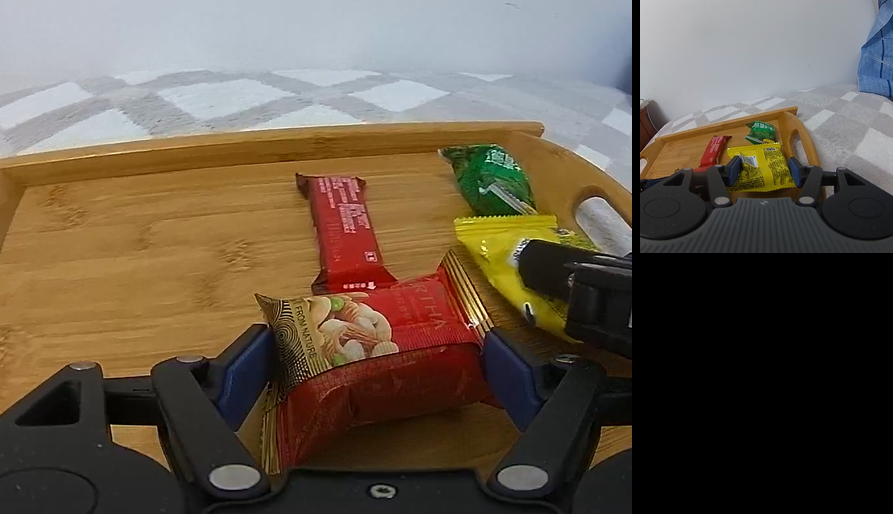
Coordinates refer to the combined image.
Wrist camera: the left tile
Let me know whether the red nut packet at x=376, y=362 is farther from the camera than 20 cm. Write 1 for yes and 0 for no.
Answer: 0
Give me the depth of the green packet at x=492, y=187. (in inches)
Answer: 8.7 in.
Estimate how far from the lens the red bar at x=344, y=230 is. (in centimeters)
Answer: 21.6 cm.
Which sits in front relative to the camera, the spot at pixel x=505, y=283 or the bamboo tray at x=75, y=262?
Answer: Looks like the spot at pixel x=505, y=283.
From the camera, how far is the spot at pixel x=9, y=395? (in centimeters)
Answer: Its depth is about 16.4 cm.
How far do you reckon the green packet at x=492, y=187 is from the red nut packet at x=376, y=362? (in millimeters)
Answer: Straight line: 129 mm.
